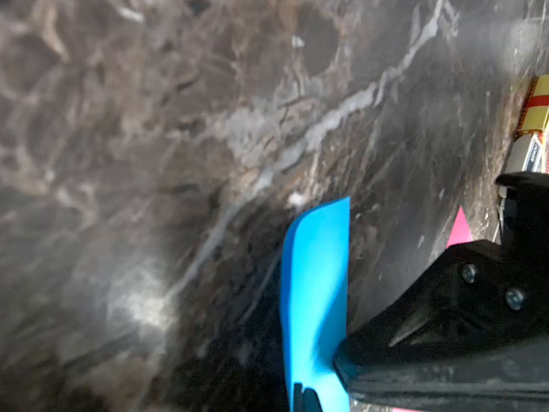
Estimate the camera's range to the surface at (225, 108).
7.0 cm.
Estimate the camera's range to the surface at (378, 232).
12.7 cm.
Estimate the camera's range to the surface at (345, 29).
9.4 cm.
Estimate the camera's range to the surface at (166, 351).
6.9 cm.
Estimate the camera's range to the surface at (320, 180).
9.6 cm.
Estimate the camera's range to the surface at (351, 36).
9.6 cm.
